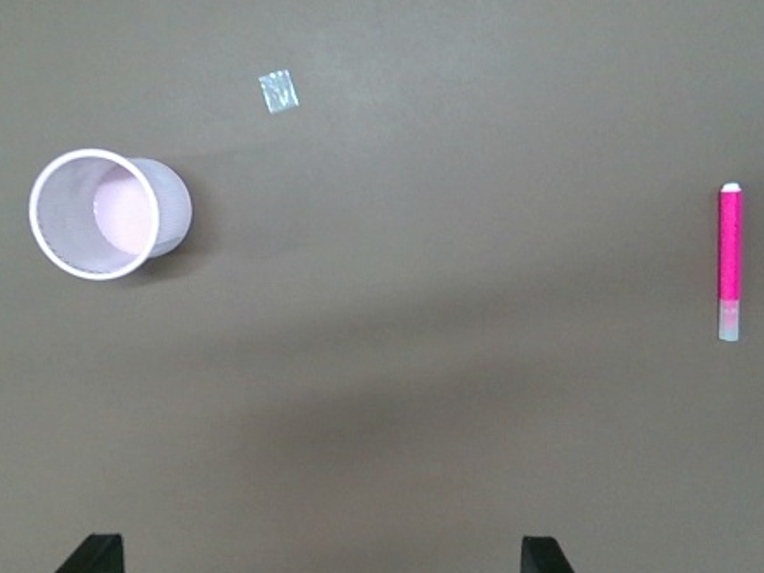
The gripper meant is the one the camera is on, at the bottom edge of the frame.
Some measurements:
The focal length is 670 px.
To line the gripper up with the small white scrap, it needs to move 6 cm to the left.
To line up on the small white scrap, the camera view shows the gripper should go up.
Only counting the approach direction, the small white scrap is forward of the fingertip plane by 39 cm.
